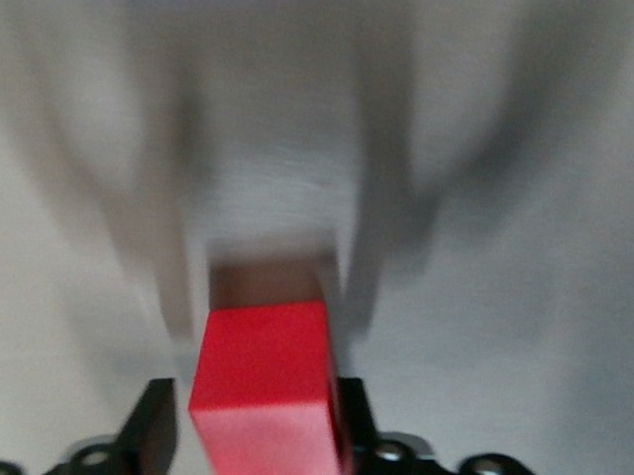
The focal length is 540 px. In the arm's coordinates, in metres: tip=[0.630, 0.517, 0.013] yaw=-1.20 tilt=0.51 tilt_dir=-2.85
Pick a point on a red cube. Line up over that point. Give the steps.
Red cube: at (262, 404)
Where the gripper would land: (256, 404)
Gap right in the picture ~ 0.004 m
Gap up in the picture ~ 0.025 m
Picture right, in the arm's axes = (cos(yaw), sin(yaw)) = (cos(-1.20), sin(-1.20)) = (0.362, -0.932)
Picture up, in the arm's axes = (-sin(yaw), cos(yaw)) = (0.932, 0.362)
Move = gap right * picture right + gap up * picture up = 0.004 * (0.362, -0.932) + 0.025 * (0.932, 0.362) = (0.025, 0.005) m
Goal = tip + move = (0.630, 0.517) + (0.025, 0.005) = (0.655, 0.522) m
Length of the move = sqrt(0.025**2 + 0.005**2) = 0.025 m
Lined up already (within 0.02 m)? 0.025 >= 0.02, so no
